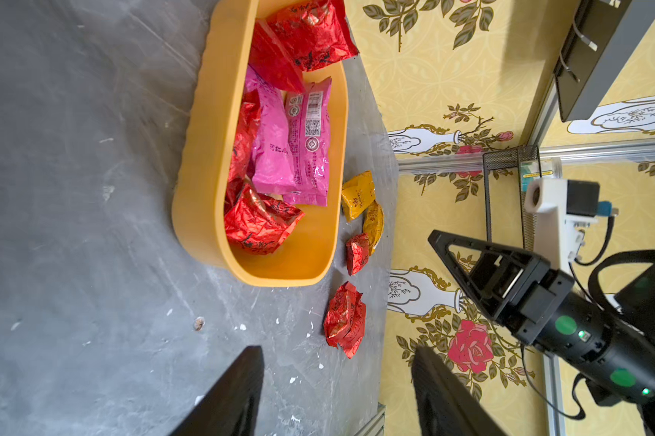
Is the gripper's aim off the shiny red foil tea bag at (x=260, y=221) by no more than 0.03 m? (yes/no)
No.
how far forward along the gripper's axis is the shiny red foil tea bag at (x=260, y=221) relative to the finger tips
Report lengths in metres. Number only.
0.124
